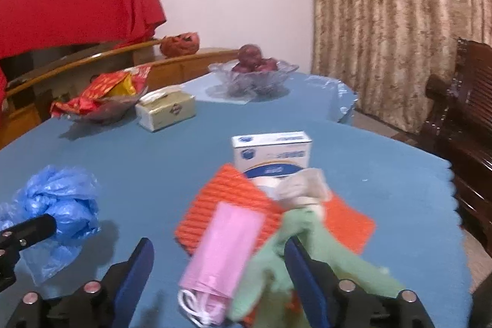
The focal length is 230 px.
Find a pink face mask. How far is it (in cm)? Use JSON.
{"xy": [209, 282], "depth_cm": 15.1}
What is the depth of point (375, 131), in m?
1.541
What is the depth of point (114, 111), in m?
0.523
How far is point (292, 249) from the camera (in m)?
0.103
